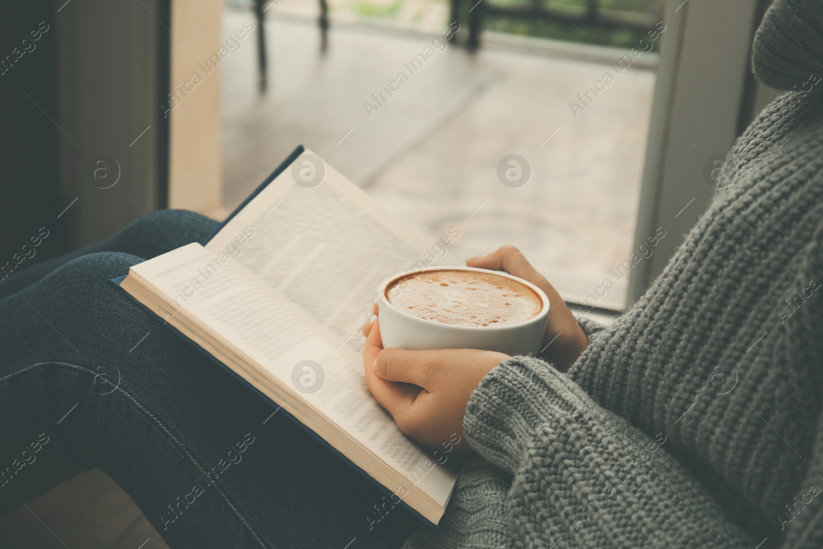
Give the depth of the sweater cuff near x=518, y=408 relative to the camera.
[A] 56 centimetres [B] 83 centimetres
[A]

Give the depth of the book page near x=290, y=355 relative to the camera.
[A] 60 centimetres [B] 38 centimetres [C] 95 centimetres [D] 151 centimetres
[A]

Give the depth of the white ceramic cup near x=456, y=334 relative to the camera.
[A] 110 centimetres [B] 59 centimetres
[B]

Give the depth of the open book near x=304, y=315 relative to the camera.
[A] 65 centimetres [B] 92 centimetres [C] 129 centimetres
[A]

